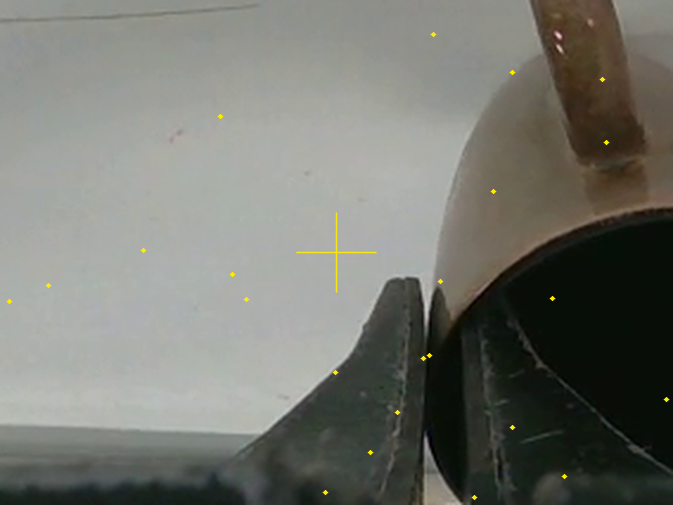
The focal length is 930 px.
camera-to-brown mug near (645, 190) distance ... 12cm.
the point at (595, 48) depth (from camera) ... 11cm.
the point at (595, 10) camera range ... 11cm.
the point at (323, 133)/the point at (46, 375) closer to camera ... The point at (323, 133).
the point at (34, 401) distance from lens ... 26cm.
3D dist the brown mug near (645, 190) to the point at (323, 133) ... 10cm.
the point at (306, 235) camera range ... 22cm.
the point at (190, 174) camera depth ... 21cm.
